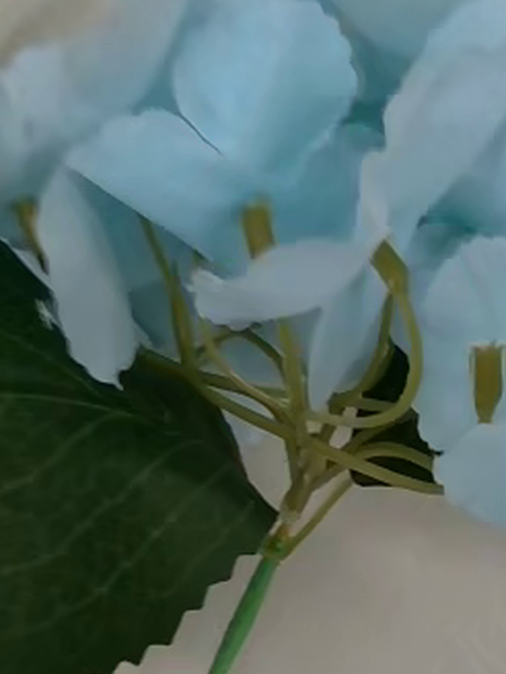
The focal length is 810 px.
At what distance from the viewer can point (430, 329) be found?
106mm

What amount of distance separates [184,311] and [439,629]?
0.392 ft

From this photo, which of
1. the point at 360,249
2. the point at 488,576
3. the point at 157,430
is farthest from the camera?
the point at 488,576

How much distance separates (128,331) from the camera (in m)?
0.116

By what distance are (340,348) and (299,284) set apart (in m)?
0.017

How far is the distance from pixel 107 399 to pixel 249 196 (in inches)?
1.50

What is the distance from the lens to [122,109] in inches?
4.20

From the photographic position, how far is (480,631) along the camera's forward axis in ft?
0.639

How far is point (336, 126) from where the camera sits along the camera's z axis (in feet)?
0.353

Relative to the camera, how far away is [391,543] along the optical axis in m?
0.193

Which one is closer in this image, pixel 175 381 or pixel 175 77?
pixel 175 77

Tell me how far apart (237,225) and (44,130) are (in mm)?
29

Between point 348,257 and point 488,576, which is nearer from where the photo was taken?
point 348,257

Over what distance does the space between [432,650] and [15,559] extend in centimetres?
12.9

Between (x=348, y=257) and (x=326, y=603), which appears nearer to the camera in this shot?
(x=348, y=257)

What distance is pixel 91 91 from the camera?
10.6 cm

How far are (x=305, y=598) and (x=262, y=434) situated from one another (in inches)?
1.73

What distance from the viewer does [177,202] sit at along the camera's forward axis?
0.106m

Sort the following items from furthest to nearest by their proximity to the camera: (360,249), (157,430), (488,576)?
(488,576), (157,430), (360,249)

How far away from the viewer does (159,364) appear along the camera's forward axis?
0.130m

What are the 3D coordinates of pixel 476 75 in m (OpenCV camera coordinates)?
(0.025, -0.030, 0.092)

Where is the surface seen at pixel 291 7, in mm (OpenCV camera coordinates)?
(5, -41, 102)

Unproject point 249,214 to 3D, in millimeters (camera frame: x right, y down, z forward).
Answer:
(0, -16, 107)
